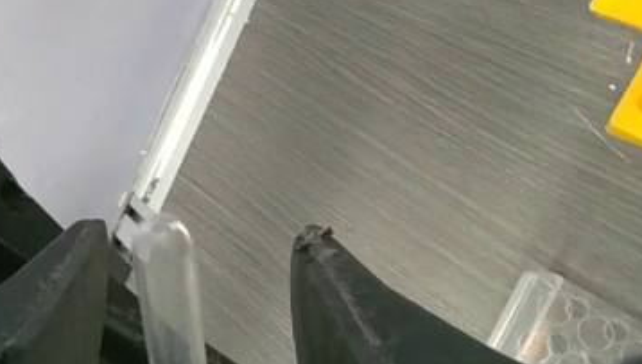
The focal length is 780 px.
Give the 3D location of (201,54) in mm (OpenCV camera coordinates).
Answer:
(-90, -96, 573)

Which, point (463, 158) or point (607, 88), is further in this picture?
point (463, 158)

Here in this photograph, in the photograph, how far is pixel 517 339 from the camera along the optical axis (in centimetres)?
40.0

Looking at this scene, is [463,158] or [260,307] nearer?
[463,158]

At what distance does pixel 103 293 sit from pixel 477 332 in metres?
0.30

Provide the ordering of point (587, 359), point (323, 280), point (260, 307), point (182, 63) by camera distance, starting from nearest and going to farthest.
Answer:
point (323, 280)
point (587, 359)
point (260, 307)
point (182, 63)

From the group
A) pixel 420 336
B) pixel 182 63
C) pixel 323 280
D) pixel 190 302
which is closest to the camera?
pixel 420 336

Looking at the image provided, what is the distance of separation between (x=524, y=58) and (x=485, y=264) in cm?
10.8

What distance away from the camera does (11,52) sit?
1.712 ft

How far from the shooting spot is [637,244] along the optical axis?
0.38m

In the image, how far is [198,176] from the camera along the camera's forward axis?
1.812 feet

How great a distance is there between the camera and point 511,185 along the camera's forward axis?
413 mm

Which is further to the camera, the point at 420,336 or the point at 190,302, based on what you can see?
the point at 190,302

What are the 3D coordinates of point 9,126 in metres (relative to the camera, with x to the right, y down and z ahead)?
(-0.232, -0.041, 0.552)

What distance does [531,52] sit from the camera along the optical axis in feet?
1.36

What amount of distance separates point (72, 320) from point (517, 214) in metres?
0.33

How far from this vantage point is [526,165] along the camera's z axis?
0.41 m

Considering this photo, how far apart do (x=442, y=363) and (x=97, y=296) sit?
73mm

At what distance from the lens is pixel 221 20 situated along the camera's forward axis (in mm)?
563

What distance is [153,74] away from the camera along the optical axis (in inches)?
24.15

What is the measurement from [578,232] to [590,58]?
85 mm

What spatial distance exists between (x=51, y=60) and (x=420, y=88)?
10.73 inches

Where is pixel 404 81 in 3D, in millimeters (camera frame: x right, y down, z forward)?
(46, -58, 457)
